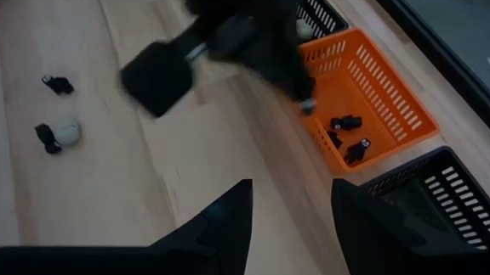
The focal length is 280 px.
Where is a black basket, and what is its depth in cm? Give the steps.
Location: (327, 23)
Edges: (308, 25), (330, 5)
Size in pixels = √((330 - 308)² + (25 - 5)²) = 30 px
Actual size ≈ 4.0 cm
Depth = focal length × actual size / size in pixels = 280 × 4.0 / 30 = 37.3 cm
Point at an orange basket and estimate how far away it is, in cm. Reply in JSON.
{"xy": [362, 90], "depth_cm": 34.8}
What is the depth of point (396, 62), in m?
0.383
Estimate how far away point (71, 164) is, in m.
0.299
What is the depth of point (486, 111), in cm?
34.2
